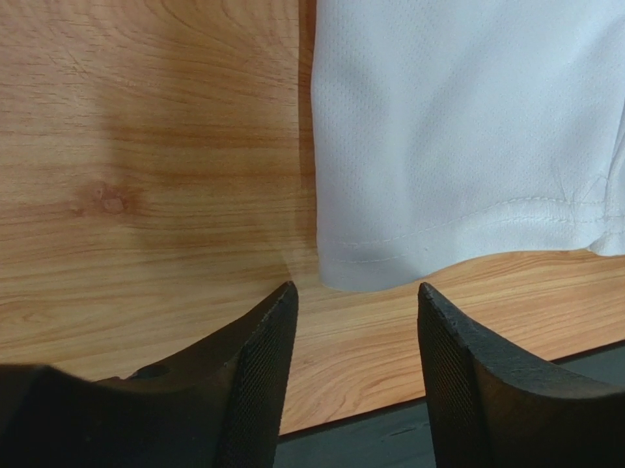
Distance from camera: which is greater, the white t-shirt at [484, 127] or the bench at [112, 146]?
white t-shirt
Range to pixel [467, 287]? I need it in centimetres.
17.9
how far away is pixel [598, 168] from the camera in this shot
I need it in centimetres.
14.7
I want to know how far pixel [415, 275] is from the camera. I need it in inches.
5.7
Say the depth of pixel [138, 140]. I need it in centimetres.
11.9
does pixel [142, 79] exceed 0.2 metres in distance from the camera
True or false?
false
